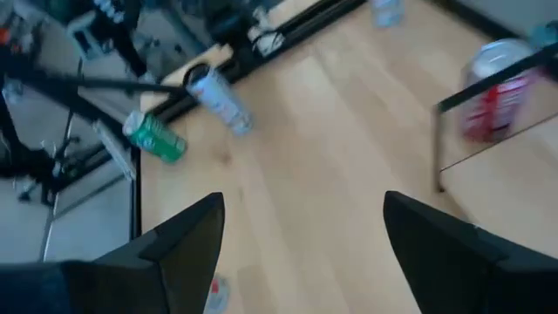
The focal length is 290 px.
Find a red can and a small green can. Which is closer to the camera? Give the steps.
Red can: at (489, 110), depth ≈ 33.2 cm
Small green can: at (152, 136), depth ≈ 55.8 cm
Compare the depths: 33.2 < 55.8
Closer to the camera: red can
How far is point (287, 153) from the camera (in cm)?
51.6
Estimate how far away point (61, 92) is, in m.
0.561
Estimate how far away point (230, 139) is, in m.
0.600
